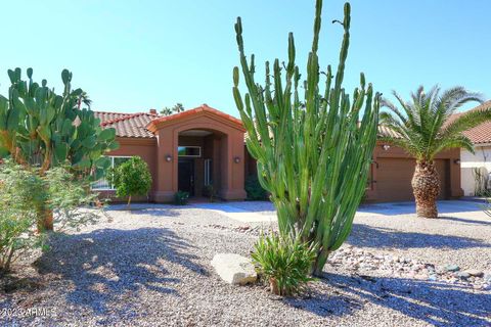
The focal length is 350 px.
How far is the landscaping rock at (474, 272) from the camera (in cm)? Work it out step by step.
Opposite edges: (465, 271), (483, 274)
Real span ≈ 36.8 cm
Span in pixels = √((483 - 465)² + (274 - 271)²) = 18 px
Distance from the camera = focal length · real span / span in pixels = 350 · 36.8 / 18 = 715.6 cm
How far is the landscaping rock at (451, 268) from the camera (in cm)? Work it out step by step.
Opposite edges: (444, 268), (460, 268)
Real span ≈ 32.2 cm
Span in pixels = 460 - 444 = 16 px
Distance from the camera = focal length · real span / span in pixels = 350 · 32.2 / 16 = 704.4 cm
